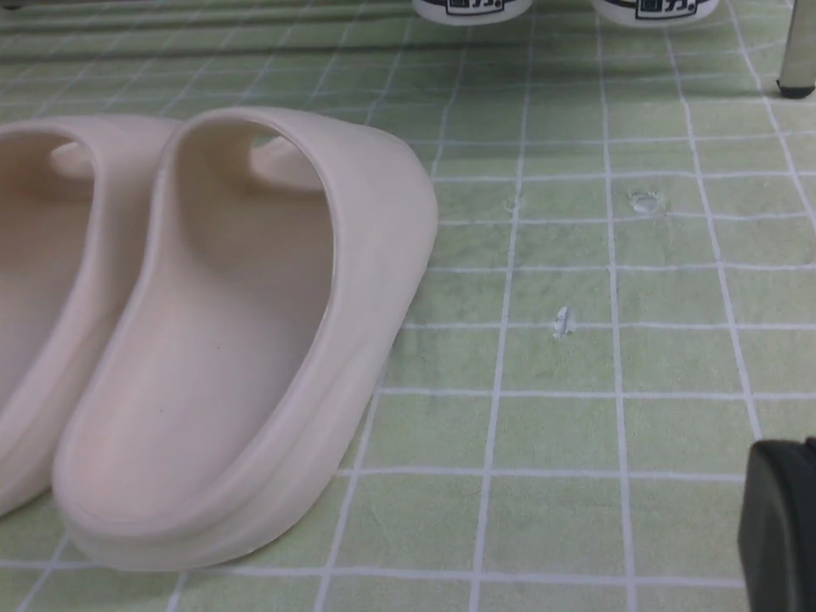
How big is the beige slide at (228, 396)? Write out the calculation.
True size ≈ 19.4 cm
Endpoints: (166, 570), (328, 118)
Apparent size = sqrt((328 - 166)^2 + (570 - 118)^2) = 480 px
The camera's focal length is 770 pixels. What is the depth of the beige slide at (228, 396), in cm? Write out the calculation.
Distance = focal length * true size / apparent size = 770 * 19.4 / 480 = 31.1 cm
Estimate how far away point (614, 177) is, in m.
0.419
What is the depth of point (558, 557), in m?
0.253
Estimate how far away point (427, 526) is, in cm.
26.6
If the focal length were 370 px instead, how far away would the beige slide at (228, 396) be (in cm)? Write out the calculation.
Distance = focal length * true size / apparent size = 370 * 19.4 / 480 = 15.0 cm
